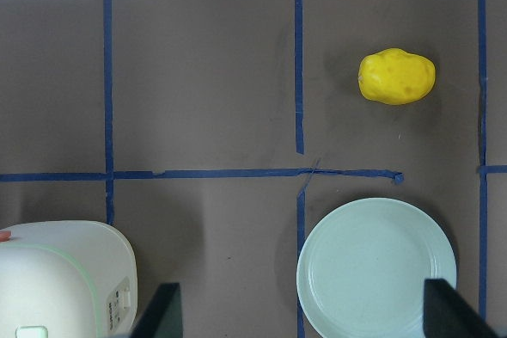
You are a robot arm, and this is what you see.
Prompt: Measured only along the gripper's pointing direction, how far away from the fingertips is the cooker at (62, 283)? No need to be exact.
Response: 0.18 meters

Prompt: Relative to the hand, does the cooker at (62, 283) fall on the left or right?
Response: left

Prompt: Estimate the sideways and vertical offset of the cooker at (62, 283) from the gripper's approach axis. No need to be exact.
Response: 0.19 meters left, 0.08 meters down

